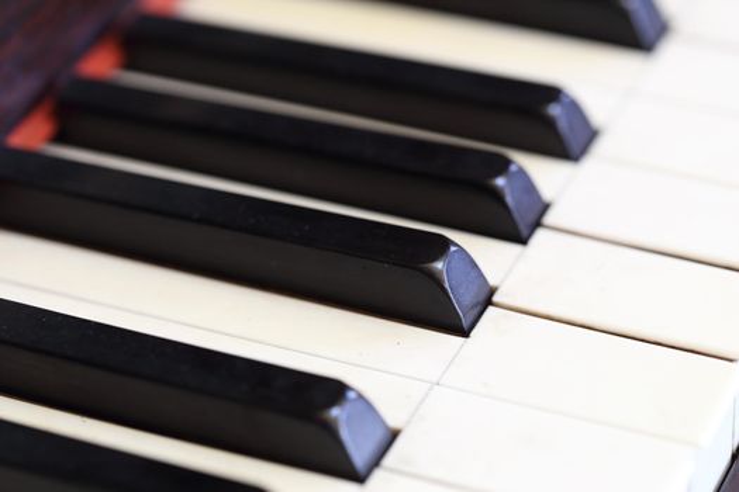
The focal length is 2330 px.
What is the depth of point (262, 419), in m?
0.32
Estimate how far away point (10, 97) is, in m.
0.38
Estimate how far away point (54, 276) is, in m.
0.36
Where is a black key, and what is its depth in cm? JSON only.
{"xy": [308, 156], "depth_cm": 37.4}
